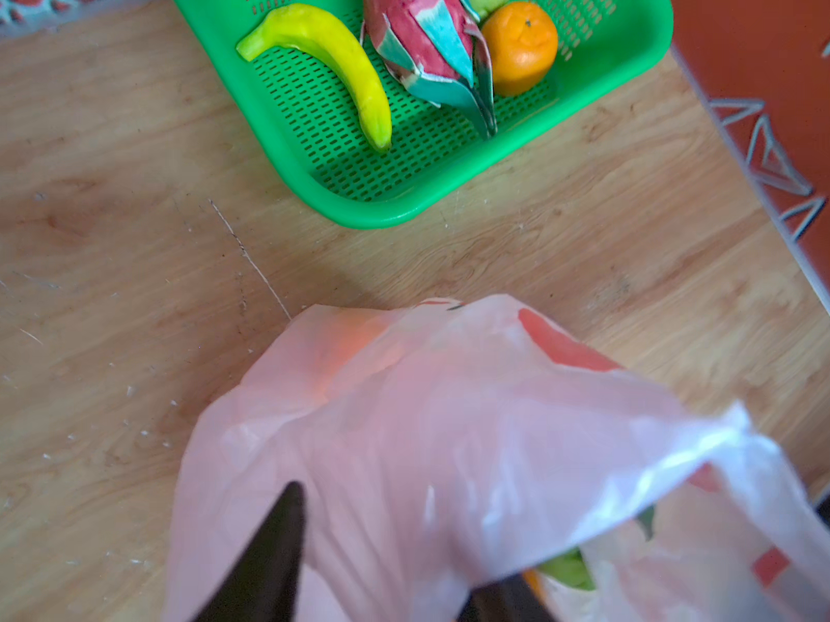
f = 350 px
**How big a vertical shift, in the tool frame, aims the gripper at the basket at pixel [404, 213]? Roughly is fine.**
up by 0.03m

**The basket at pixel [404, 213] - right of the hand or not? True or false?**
true

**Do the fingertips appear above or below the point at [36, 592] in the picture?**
above

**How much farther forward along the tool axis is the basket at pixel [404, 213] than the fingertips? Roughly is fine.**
~0.16m

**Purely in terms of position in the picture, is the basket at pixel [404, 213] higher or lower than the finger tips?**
higher

